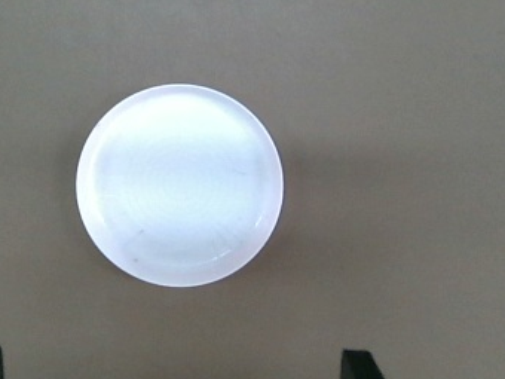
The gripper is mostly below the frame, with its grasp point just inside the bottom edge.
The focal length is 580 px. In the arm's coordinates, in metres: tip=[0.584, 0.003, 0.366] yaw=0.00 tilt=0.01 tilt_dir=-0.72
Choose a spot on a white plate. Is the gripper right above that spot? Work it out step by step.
White plate: pixel (178, 180)
Going straight down, the gripper lands at: (195, 170)
Offset right in the image ≈ -0.016 m
Offset up in the image ≈ -0.009 m
Image right, in the arm's axes = (cos(yaw), sin(yaw)) = (cos(0.00), sin(0.00)) = (1.000, 0.000)
Image up, in the arm's axes = (-sin(yaw), cos(yaw)) = (0.000, 1.000)
Move = offset right × image right + offset up × image up = -0.016 × (1.000, 0.000) + (-0.009) × (0.000, 1.000) = (-0.016, -0.009) m
Goal = tip + move = (0.584, 0.003) + (-0.016, -0.009) = (0.568, -0.006) m
Distance to move = √((-0.016)² + (-0.009)²) = 0.018 m
Lined up (within 0.02 m)? 0.018 < 0.02, so yes
